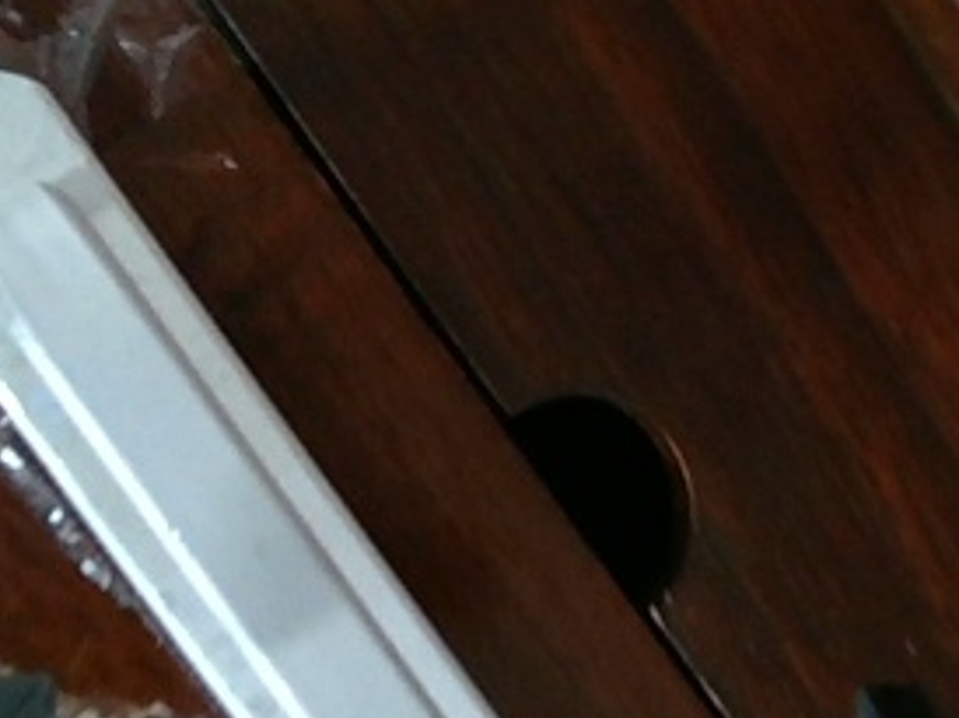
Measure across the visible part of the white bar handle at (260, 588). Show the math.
Real size ≈ 3.0 cm
Endpoints: (175, 651), (351, 523)
Size in the image = √((351 − 175)² + (651 − 523)²) = 218 px
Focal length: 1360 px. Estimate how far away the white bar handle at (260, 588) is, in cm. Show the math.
Depth = focal length × real size / size in the image = 1360 × 3.0 / 218 = 18.7 cm
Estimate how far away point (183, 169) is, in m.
0.212
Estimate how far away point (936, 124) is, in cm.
26.8
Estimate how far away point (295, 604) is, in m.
0.190
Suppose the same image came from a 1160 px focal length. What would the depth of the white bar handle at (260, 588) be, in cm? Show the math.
Depth = focal length × real size / size in the image = 1160 × 3.0 / 218 = 16.0 cm
